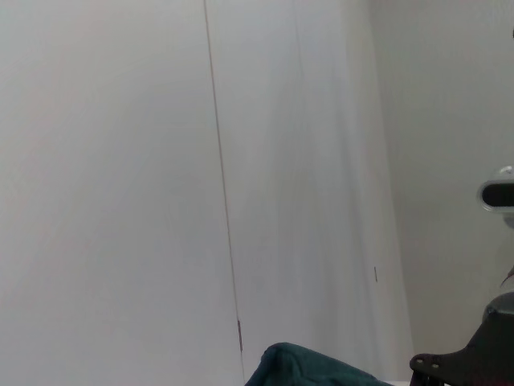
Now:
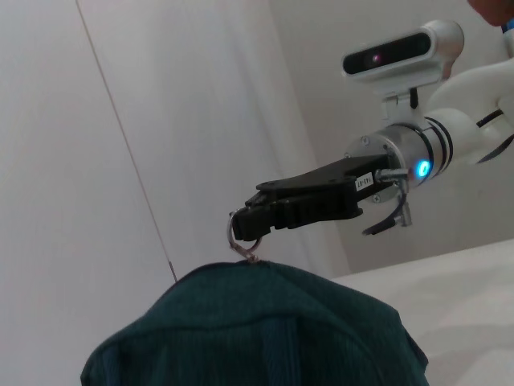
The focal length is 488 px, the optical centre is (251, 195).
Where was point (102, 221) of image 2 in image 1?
[186, 264]
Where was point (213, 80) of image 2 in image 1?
[313, 154]
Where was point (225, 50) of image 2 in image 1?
[330, 128]
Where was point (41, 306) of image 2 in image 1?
[116, 331]
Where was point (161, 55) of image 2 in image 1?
[271, 122]
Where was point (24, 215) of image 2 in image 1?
[123, 242]
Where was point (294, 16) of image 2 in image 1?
[402, 108]
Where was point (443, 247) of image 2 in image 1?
out of view
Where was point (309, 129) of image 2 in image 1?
[398, 219]
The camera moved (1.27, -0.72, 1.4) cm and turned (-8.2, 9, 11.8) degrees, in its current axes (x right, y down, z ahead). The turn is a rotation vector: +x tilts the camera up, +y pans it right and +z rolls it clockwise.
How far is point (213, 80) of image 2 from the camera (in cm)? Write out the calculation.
In image 1: (313, 154)
Lens distortion: small
Without the rotation = (313, 154) rotated by (8.2, -9, -11.8) degrees = (220, 79)
Shift in x = 220 − 213 = 7 px, too small to triangulate
Depth ≈ 102.2 cm
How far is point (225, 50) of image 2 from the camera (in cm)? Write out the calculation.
In image 1: (330, 128)
Lens distortion: small
Without the rotation = (330, 128) rotated by (8.2, -9, -11.8) degrees = (231, 49)
Shift in x = 231 − 225 = 6 px, too small to triangulate
Depth ≈ 113.7 cm
